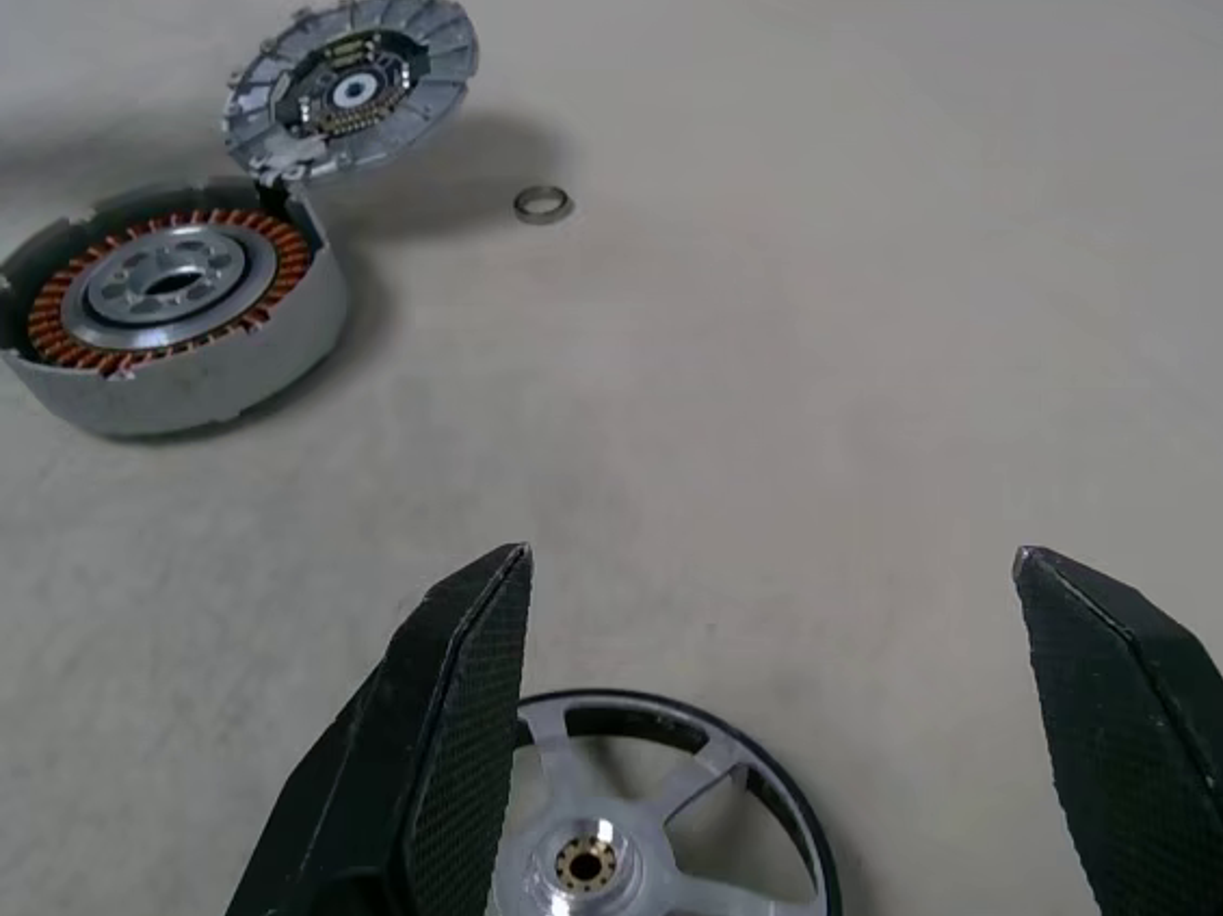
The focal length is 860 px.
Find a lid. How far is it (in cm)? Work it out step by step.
Position in the image: (343, 92)
Edge pixels: (224, 120), (475, 47)
Apparent size = sqrt((475 - 224)^2 + (120 - 47)^2) = 261 px
Real size ≈ 8.2 cm
Depth = focal length * real size / apparent size = 860 * 8.2 / 261 = 27.0 cm
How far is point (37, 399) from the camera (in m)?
0.233
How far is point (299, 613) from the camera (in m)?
0.184
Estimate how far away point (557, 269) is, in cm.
25.4
